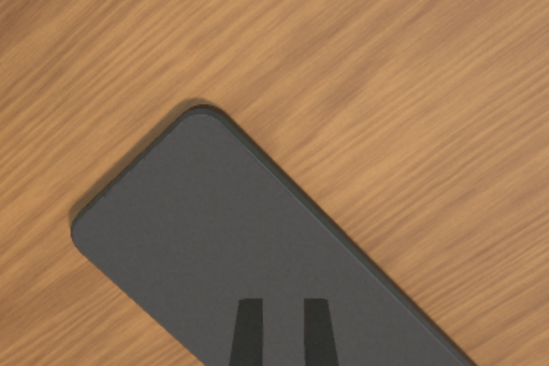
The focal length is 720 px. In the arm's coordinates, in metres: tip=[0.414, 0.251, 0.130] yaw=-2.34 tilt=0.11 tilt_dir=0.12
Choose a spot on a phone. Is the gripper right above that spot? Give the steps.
Phone: at (282, 249)
Going straight down, the gripper lands at: (313, 97)
Offset right in the image ≈ -0.010 m
Offset up in the image ≈ -0.051 m
Image right, in the arm's axes = (cos(yaw), sin(yaw)) = (cos(-2.34), sin(-2.34)) = (-0.696, -0.718)
Image up, in the arm's axes = (-sin(yaw), cos(yaw)) = (0.718, -0.696)
Move = offset right × image right + offset up × image up = -0.010 × (-0.696, -0.718) + (-0.051) × (0.718, -0.696) = (-0.030, 0.043) m
New position = tip + move = (0.414, 0.251) + (-0.030, 0.043) = (0.384, 0.294) m
Distance to move = √((-0.030)² + 0.043²) = 0.052 m
Lined up (within 0.02 m)? 0.052 ≥ 0.02, so no
